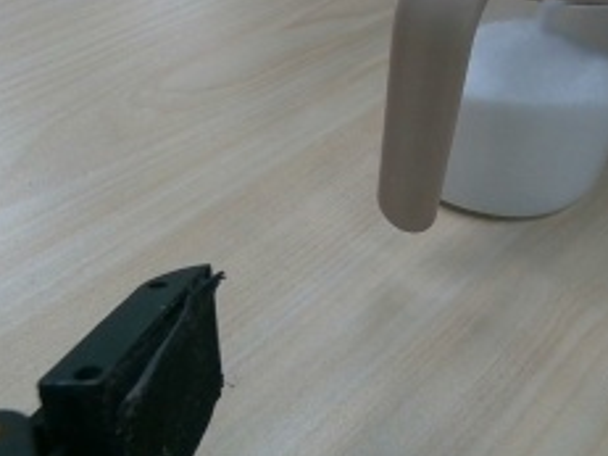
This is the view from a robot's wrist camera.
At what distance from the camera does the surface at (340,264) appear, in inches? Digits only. 7
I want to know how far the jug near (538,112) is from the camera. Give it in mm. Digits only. 152
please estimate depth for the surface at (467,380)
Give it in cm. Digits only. 14
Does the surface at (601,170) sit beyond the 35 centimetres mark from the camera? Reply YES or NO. NO
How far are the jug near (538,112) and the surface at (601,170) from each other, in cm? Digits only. 5
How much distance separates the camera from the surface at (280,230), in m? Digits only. 0.18
